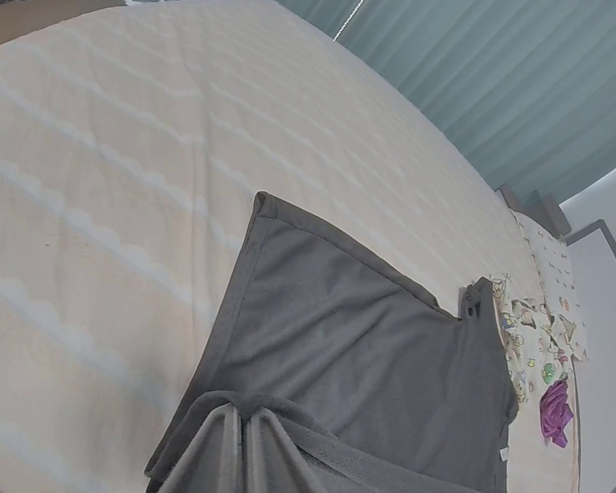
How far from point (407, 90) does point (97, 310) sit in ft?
5.634

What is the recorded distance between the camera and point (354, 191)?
0.433m

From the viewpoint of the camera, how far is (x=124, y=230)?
0.195 m

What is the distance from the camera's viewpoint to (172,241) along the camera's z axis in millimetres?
216

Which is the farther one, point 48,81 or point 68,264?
point 48,81

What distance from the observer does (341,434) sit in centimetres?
21.4

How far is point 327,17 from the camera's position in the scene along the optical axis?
1.241 metres

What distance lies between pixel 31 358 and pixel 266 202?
0.816ft

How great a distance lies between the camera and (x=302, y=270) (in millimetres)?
279

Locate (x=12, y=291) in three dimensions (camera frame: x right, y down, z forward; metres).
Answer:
(-0.193, 0.027, 0.119)

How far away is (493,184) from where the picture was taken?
173.5cm

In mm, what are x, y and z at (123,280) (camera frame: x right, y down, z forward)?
(-134, 24, 176)

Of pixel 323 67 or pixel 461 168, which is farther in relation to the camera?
pixel 461 168

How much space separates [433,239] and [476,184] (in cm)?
78.1

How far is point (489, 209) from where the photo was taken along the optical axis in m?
1.051

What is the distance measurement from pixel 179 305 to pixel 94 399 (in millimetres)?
92

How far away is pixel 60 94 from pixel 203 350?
0.318 metres

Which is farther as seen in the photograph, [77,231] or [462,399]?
[462,399]

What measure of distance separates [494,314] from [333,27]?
1468mm

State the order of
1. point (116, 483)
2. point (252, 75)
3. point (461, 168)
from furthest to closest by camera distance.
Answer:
point (461, 168), point (252, 75), point (116, 483)

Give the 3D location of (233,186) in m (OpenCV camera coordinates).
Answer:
(-0.078, -0.065, 0.289)

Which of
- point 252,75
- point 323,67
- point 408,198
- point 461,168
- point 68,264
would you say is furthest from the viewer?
point 461,168

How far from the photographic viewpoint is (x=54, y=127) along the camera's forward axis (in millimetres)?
193
